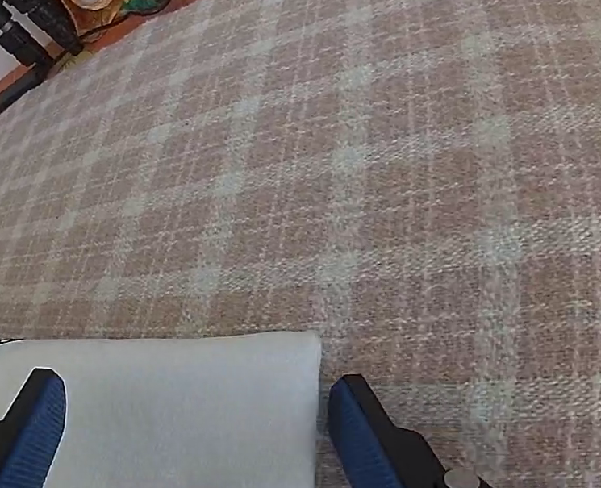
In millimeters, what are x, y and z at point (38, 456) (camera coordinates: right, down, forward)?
(-48, 41, 79)

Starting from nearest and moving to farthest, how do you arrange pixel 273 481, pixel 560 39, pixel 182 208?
pixel 273 481 < pixel 560 39 < pixel 182 208

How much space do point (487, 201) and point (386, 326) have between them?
0.043 meters

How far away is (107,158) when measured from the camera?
227 millimetres

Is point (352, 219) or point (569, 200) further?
point (352, 219)

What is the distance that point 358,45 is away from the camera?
0.597 feet

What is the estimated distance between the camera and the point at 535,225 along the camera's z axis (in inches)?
4.60

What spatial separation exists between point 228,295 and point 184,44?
0.157m

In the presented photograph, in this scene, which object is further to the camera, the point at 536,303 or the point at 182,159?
the point at 182,159

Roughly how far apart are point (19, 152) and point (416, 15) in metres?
0.264

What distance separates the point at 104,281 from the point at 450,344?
13.2cm

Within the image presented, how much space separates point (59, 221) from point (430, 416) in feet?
0.634

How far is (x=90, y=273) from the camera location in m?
0.191

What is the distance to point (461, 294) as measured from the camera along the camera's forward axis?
12.1 cm

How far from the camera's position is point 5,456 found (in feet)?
0.226

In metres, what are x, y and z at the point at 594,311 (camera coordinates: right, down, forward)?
(0.069, 0.014, 0.100)

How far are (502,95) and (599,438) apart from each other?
9.9cm

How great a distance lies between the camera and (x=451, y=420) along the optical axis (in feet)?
0.354

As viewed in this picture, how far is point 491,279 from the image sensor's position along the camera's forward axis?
0.389 ft

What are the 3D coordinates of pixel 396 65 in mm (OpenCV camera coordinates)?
(36, -62, 168)

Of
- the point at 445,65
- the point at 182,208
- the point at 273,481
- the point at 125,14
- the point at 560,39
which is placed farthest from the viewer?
the point at 125,14

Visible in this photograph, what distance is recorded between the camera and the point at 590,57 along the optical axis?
0.129 m

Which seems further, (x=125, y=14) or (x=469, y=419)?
(x=125, y=14)
